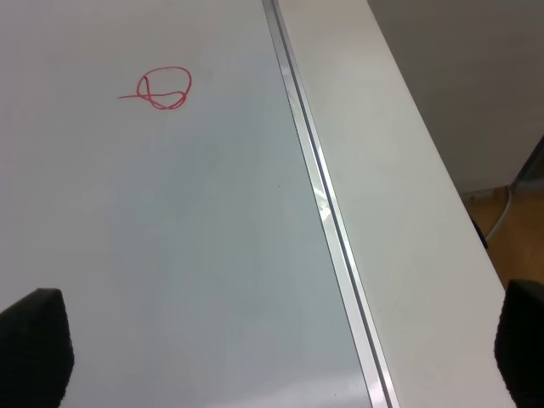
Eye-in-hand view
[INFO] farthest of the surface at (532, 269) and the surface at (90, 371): surface at (532, 269)
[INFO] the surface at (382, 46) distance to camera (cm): 55.3
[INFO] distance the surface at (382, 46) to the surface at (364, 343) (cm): 33.7
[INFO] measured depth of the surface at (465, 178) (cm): 123.0
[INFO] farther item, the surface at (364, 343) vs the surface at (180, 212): surface at (180, 212)
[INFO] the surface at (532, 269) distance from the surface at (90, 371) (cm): 118.4
